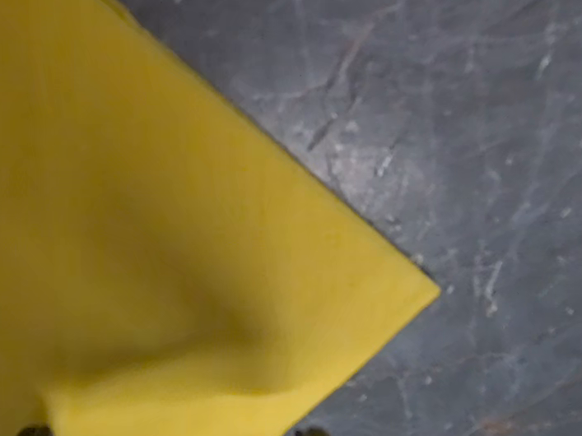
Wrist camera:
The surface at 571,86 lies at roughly 10.2 cm from the camera.
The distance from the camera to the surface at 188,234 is 8.7 cm.
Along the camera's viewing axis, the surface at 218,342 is 9.9 cm out.
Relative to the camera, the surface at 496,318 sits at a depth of 12.6 cm.
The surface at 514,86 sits 9.8 cm from the camera.
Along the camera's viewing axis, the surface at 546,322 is 13.1 cm out.
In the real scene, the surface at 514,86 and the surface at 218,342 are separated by 6.3 cm, point to point.
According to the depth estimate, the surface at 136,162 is 7.8 cm from the camera.
